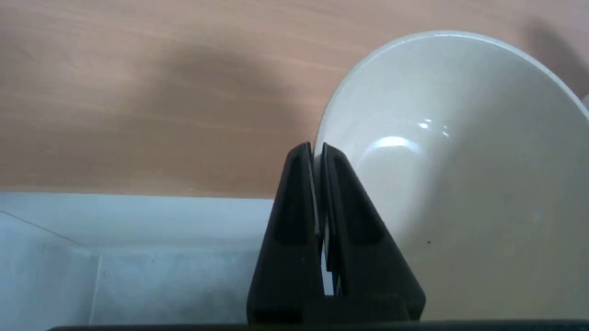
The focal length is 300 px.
The spot at (252, 50) lies at roughly 267 mm from the camera.
The spot at (168, 188) lies at roughly 195 mm from the camera.
The spot at (21, 163) lies at roughly 172 mm from the camera.
The spot at (86, 313) lies at roughly 745 mm from the camera.
The spot at (421, 245) lies at roughly 168 mm from the camera.
The spot at (108, 280) lies at roughly 802 mm from the camera.
The picture puts the spot at (208, 153) at a depth of 214 mm.
